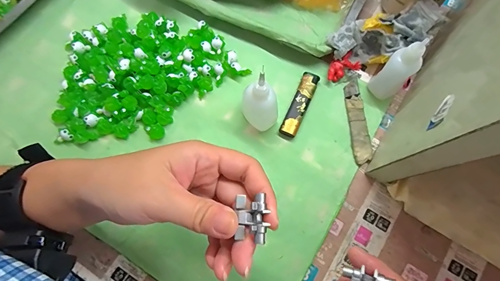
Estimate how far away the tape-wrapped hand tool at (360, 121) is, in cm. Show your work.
Edges: (349, 81), (365, 162)
Physical size parallel to the image plane ≈ 9.4 cm
Apparent size = √((365 - 349)² + (162 - 81)²) = 83 px
Focal length ≈ 290 px
Depth = focal length × physical size / apparent size = 290 × 9.4 / 83 = 32.8 cm
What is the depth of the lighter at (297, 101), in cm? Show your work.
Edges: (313, 73), (286, 136)
Physical size parallel to the image plane ≈ 7.8 cm
Apparent size = √((313 - 286)² + (136 - 73)²) = 69 px
Depth = focal length × physical size / apparent size = 290 × 7.8 / 69 = 32.8 cm
